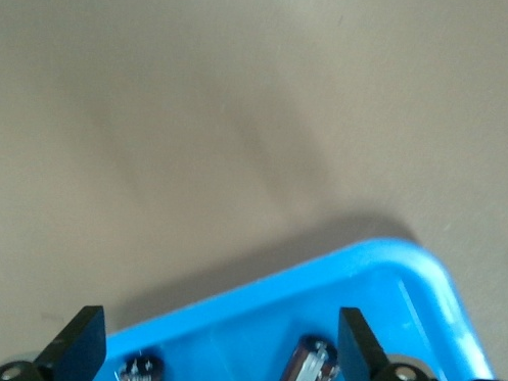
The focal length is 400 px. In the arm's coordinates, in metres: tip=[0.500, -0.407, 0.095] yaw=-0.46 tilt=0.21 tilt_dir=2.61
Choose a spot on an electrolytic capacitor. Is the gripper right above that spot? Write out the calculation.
Electrolytic capacitor: at (312, 369)
Going straight down, the gripper lands at: (248, 284)
Offset right in the image ≈ 0.033 m
Offset up in the image ≈ -0.058 m
Image right, in the arm's axes = (cos(yaw), sin(yaw)) = (cos(-0.46), sin(-0.46)) = (0.896, -0.444)
Image up, in the arm's axes = (-sin(yaw), cos(yaw)) = (0.444, 0.896)
Move = offset right * image right + offset up * image up = 0.033 * (0.896, -0.444) + (-0.058) * (0.444, 0.896) = (0.004, -0.067) m
Target = tip + move = (0.500, -0.407) + (0.004, -0.067) = (0.504, -0.474) m
Distance to move = sqrt(0.004^2 + (-0.067)^2) = 0.067 m
Lined up (within 0.02 m)? 0.067 >= 0.02, so no
